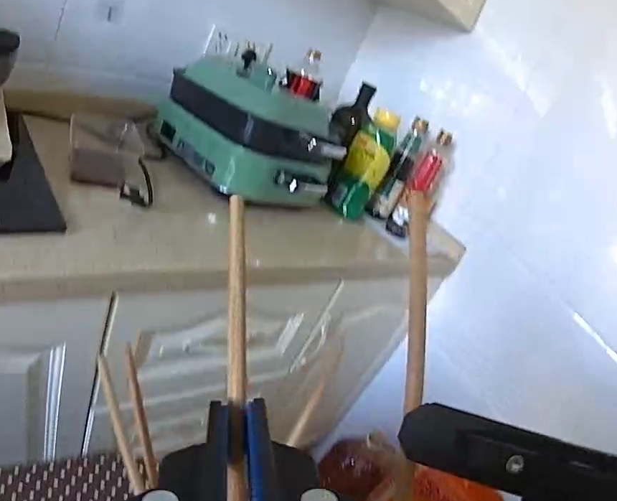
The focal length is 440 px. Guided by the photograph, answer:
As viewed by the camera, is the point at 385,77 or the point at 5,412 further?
the point at 385,77

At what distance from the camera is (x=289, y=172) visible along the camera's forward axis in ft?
2.323

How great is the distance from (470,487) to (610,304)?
543 mm

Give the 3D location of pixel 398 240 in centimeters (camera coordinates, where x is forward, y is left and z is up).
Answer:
(96.1, -19.9, 2.5)

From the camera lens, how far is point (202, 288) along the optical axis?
0.548 meters

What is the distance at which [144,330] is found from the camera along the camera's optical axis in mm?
529

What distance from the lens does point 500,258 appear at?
3.140 ft

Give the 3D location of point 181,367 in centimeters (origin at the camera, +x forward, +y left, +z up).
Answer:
(62.5, 18.7, -17.5)

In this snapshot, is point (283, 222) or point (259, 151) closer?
point (259, 151)

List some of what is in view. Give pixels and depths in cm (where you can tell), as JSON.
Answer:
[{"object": "wooden chopstick", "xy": [235, 296]}, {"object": "kitchen counter", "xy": [98, 246], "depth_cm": 45.9}, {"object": "green grill appliance", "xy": [250, 139], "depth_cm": 66.9}]

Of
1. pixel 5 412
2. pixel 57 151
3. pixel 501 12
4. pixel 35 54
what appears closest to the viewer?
pixel 5 412

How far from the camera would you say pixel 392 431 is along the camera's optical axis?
112.7 centimetres

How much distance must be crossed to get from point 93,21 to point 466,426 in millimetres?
942

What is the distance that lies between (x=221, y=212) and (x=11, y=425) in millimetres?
445

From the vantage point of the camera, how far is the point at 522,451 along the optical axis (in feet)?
0.314

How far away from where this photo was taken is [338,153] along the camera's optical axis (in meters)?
0.697

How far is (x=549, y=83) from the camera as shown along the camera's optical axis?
2.815 ft

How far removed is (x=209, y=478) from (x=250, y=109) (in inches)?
25.17
